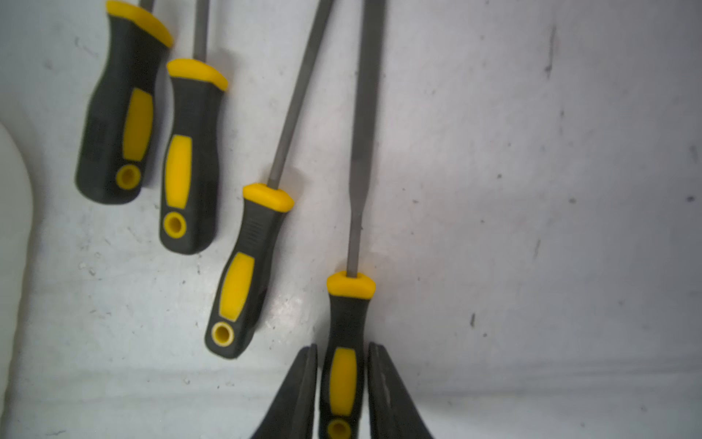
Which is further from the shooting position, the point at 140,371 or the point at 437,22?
the point at 140,371

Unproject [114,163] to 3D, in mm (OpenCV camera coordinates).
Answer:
(-78, -18, 83)

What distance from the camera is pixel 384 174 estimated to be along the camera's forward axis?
0.290 feet

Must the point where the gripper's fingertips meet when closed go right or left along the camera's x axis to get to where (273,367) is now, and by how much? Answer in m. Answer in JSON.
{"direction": "left", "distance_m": 0.030}

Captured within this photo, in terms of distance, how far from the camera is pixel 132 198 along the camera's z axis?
92 millimetres

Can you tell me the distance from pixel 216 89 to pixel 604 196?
135 millimetres

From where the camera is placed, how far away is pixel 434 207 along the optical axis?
0.088m

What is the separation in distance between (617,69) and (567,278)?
0.064 meters

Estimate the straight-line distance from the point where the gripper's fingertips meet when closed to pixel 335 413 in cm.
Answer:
1.7

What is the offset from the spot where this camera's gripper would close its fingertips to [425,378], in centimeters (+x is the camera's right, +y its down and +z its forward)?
(3.1, 0.8, 0.2)

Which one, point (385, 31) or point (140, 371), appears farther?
point (140, 371)

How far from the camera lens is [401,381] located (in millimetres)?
75

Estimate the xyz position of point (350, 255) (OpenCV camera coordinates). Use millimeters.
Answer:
(3, 13, 92)

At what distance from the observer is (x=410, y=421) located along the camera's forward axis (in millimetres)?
61

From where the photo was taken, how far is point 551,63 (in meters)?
0.079

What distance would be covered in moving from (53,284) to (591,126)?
0.726 feet

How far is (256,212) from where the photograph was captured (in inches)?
3.30

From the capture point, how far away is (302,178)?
3.61 inches

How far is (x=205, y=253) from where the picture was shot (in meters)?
0.100

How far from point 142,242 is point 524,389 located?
162 millimetres

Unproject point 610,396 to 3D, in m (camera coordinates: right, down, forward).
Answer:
(0.097, 0.060, 0.090)

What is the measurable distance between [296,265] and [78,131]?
0.103m

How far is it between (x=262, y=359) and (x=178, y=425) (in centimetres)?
5.5

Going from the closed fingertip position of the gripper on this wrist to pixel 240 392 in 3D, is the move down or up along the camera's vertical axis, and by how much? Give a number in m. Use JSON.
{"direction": "down", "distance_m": 0.020}
